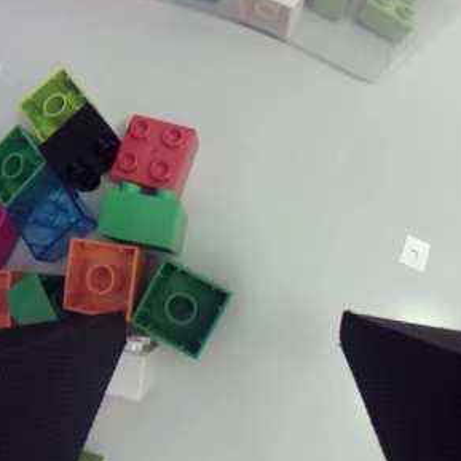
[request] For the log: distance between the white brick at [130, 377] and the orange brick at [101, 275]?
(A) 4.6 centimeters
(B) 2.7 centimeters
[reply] (A)
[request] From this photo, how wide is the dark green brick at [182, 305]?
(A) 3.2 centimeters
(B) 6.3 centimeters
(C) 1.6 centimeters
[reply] (A)
